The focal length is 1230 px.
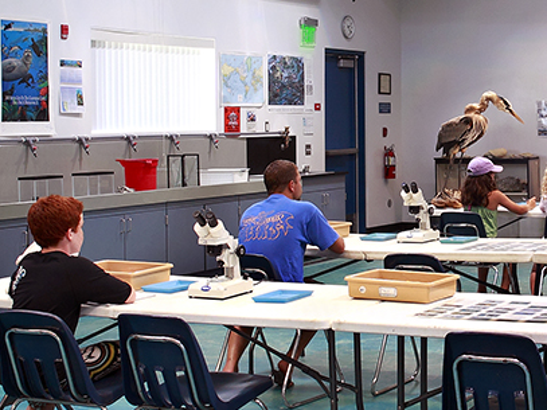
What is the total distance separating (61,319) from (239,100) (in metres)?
7.22

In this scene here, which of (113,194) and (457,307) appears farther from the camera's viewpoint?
(113,194)

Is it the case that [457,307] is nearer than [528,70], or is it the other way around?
[457,307]

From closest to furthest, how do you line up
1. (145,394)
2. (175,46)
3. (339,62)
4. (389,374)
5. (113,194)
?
(145,394) < (389,374) < (113,194) < (175,46) < (339,62)

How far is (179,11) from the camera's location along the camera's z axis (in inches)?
410

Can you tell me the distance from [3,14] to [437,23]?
5.73m

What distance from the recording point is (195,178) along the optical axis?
10.2 meters

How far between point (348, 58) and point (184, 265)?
13.3ft

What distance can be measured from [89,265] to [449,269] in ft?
7.11

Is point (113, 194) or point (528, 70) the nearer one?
point (113, 194)

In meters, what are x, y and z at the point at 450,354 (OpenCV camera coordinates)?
(0.51, 0.43, 3.51)

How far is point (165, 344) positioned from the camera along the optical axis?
12.9 ft

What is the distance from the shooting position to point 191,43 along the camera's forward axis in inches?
418

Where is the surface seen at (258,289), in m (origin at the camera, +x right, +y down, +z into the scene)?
(-0.06, 0.33, 4.90)

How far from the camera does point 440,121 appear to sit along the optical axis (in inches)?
526

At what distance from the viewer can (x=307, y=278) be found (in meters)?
6.48

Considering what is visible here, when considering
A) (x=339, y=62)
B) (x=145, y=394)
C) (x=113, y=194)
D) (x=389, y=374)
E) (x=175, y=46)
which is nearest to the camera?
(x=145, y=394)

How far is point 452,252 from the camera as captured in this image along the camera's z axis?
617cm

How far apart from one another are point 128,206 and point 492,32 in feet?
18.4

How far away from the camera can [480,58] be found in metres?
13.0

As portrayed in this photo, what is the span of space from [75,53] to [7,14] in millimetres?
772

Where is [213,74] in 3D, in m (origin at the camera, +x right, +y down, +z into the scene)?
(-0.51, -1.13, 10.83)

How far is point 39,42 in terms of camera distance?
913 cm
